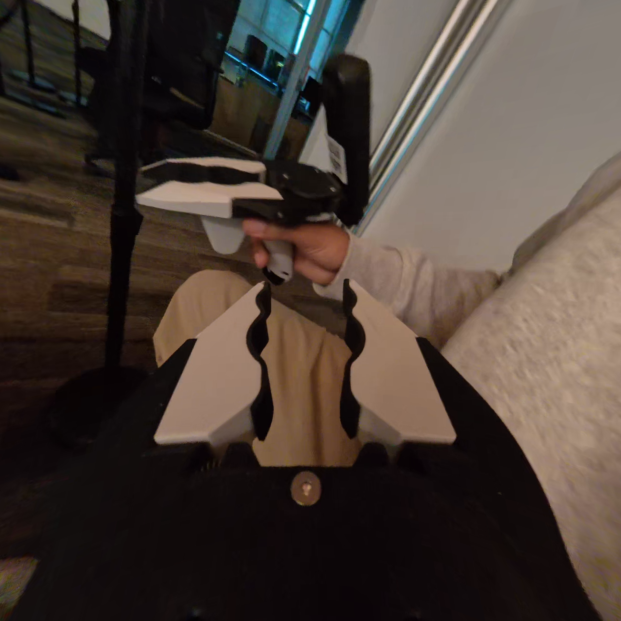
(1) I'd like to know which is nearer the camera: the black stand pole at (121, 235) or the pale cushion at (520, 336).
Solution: pale cushion
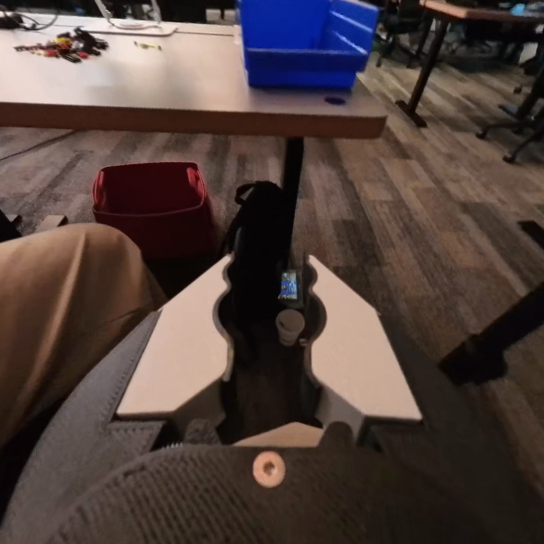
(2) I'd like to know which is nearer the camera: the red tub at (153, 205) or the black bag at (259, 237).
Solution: black bag
